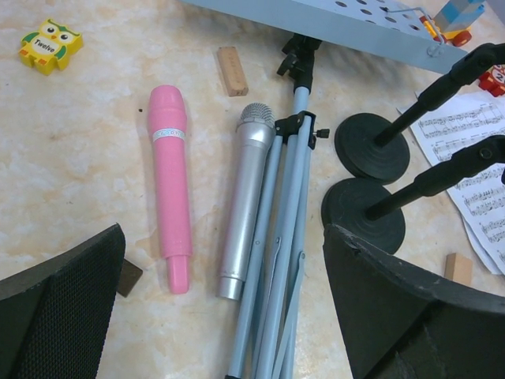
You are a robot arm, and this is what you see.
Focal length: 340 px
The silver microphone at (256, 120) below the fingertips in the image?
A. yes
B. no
B
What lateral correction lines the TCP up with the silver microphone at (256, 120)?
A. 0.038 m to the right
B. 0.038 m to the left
A
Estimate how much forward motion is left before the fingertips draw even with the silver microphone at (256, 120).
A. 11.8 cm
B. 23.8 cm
B
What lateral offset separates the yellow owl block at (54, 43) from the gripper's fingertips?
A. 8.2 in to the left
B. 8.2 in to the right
A
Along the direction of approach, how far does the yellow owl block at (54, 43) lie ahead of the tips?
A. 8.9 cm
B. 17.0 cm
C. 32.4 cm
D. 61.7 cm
C
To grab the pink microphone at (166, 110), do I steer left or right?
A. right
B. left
B
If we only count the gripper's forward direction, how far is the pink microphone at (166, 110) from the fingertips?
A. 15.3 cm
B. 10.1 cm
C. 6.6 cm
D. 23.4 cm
D
